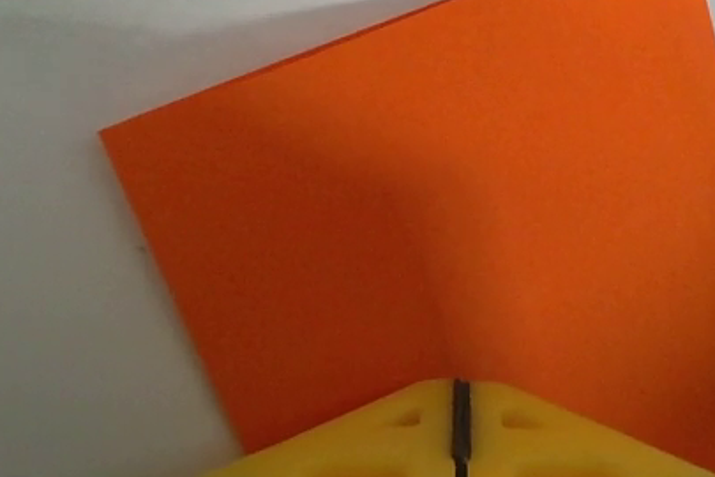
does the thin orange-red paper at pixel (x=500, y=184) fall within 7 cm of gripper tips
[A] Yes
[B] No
[A]
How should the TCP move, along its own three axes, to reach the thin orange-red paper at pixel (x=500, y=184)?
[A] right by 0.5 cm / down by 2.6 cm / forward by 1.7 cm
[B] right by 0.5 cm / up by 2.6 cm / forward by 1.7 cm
[B]
